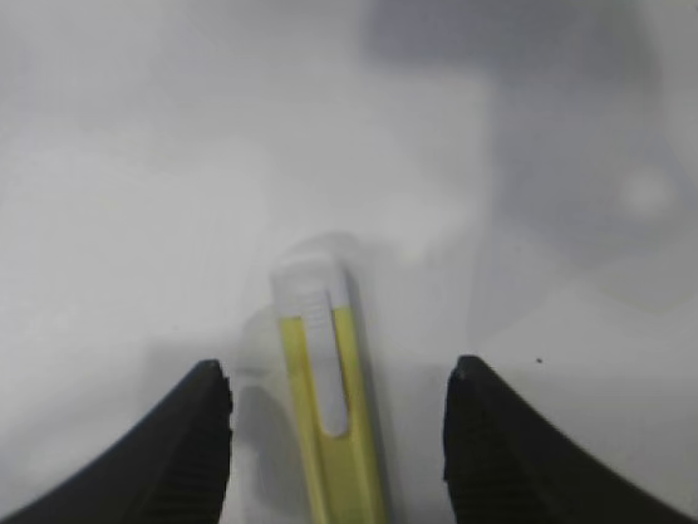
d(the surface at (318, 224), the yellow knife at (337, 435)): 4.5 cm
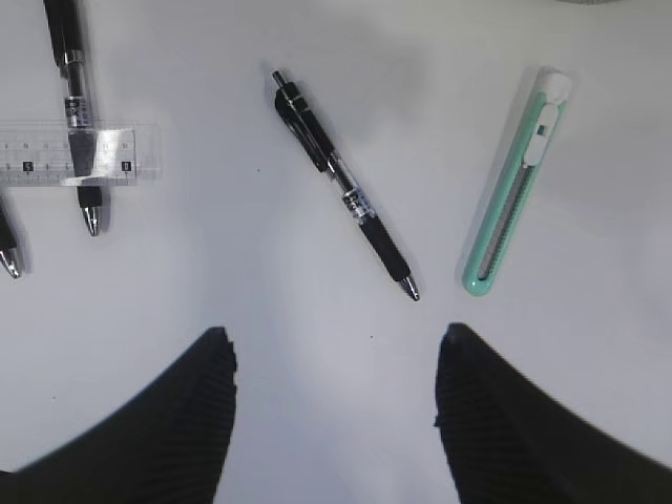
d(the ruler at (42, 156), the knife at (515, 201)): 25.3 cm
